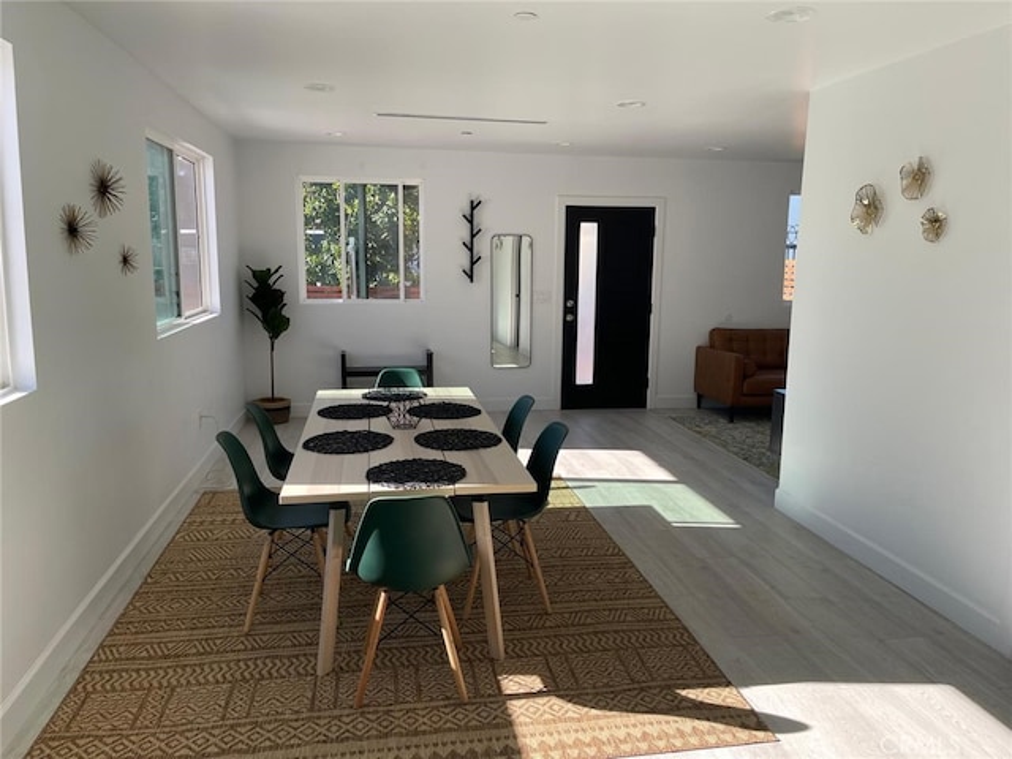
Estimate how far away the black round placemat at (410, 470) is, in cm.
285.0
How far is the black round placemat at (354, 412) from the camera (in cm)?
399.4
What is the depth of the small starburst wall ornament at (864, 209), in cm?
387.7
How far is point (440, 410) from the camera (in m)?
4.00
